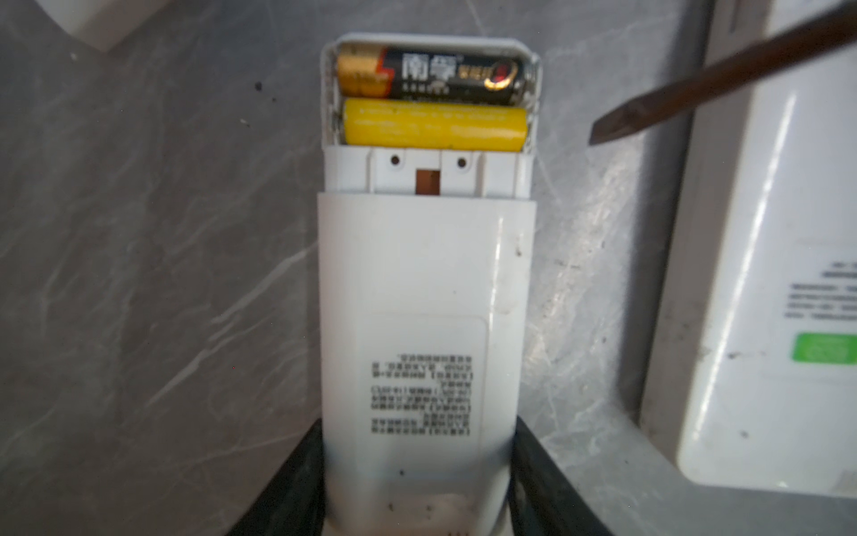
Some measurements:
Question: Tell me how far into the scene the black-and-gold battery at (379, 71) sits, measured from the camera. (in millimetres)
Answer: Depth: 67mm.

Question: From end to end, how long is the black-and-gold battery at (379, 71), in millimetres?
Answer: close to 43mm

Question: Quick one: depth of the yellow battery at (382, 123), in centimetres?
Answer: Approximately 6.8cm.

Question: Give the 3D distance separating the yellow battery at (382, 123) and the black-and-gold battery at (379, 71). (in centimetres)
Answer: Straight line: 1.1cm.

